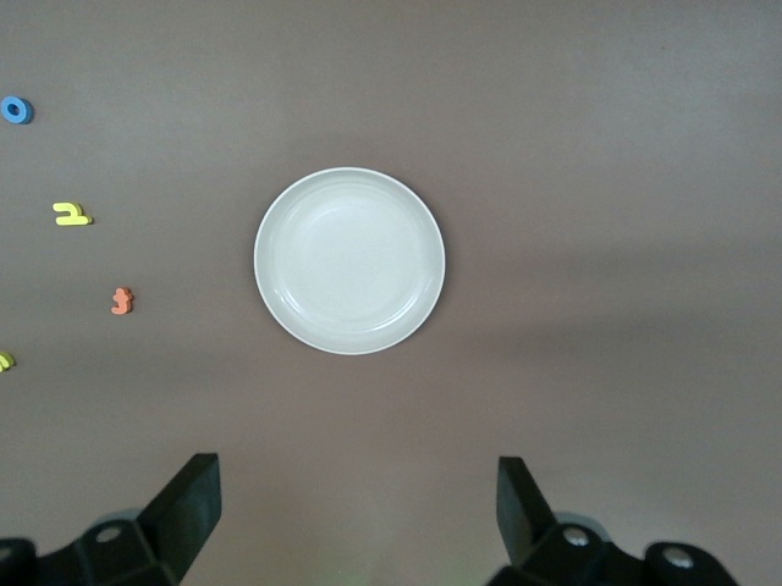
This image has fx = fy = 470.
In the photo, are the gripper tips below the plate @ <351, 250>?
Yes

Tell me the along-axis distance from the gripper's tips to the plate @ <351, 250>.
~35.3 cm

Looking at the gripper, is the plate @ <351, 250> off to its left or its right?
Left

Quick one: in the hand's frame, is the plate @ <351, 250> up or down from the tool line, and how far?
6.6 cm up

